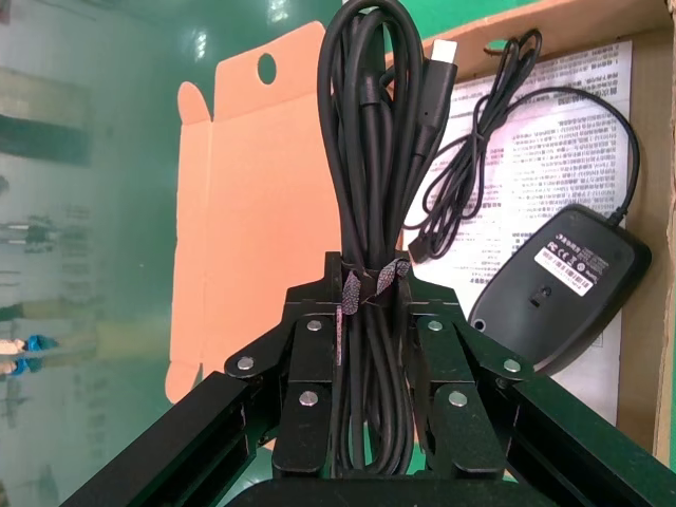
depth order the spot at (517, 429) vs the spot at (499, 308) - farther ... The spot at (499, 308)
range to the spot at (282, 88) ... 0.370 metres
dist the spot at (586, 91) to the spot at (499, 308) ... 0.122 metres
sensor-to-spot at (454, 317) distance ... 0.130 metres
